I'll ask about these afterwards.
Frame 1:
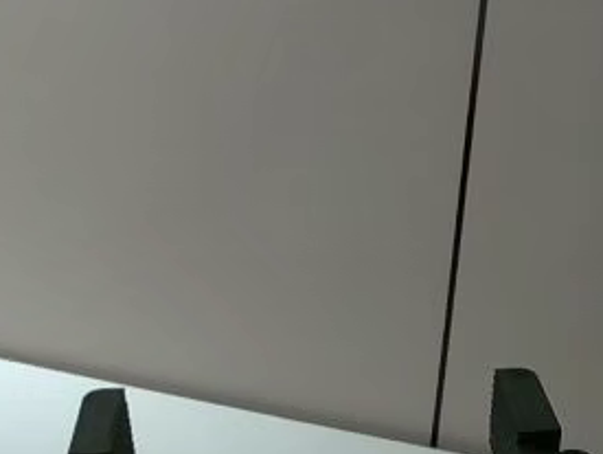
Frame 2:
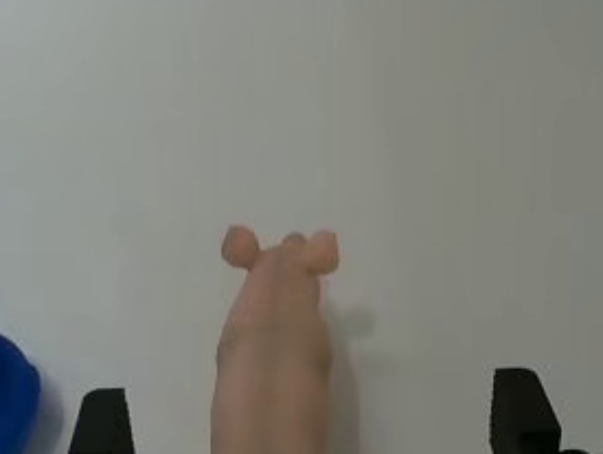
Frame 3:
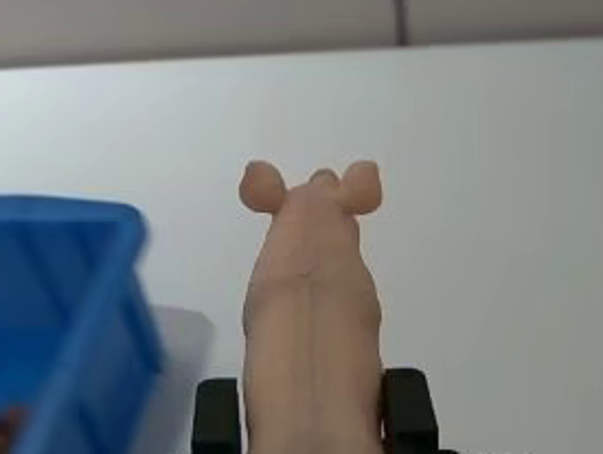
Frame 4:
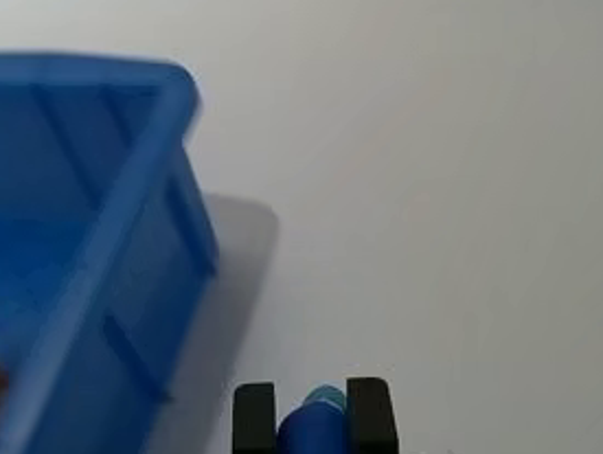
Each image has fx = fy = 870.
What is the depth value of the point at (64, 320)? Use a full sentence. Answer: The point at (64, 320) has a depth from the camera of 0.201 m.
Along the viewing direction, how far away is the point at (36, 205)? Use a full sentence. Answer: The point at (36, 205) is at a depth of 0.313 m.
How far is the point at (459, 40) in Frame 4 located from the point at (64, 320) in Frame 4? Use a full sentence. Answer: The point at (64, 320) in Frame 4 lies at a distance from the point at (459, 40) in Frame 4 of about 0.213 m.
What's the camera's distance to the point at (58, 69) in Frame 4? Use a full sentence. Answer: The point at (58, 69) in Frame 4 has a depth from the camera of 0.265 m.
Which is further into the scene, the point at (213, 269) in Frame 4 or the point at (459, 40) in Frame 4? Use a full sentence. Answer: As for the point at (213, 269) in Frame 4 and the point at (459, 40) in Frame 4, the farther away is the point at (459, 40) in Frame 4.
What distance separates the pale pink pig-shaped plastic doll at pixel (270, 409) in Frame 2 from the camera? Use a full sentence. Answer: The pale pink pig-shaped plastic doll at pixel (270, 409) in Frame 2 lies at roughly 0.209 m from the camera.
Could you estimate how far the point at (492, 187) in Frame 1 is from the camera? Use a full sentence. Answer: The z-distance from the camera to the point at (492, 187) in Frame 1 is 0.523 m.
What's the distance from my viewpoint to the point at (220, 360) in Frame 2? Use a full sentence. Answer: The depth at the point at (220, 360) in Frame 2 is 0.225 m.
